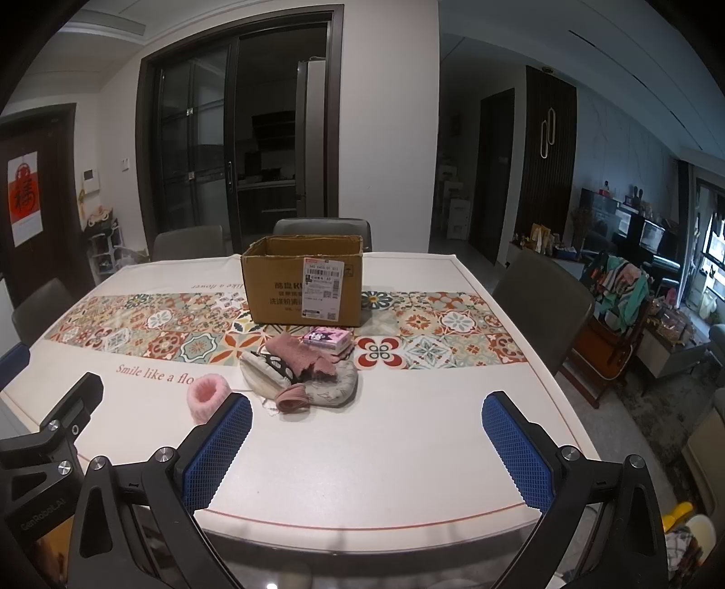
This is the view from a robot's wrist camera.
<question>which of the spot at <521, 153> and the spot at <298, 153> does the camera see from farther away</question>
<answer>spot at <521, 153></answer>
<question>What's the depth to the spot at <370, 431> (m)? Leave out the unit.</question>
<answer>0.34</answer>
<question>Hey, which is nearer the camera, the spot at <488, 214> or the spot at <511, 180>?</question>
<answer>spot at <511, 180></answer>
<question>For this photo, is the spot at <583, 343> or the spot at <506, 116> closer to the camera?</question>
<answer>spot at <583, 343></answer>
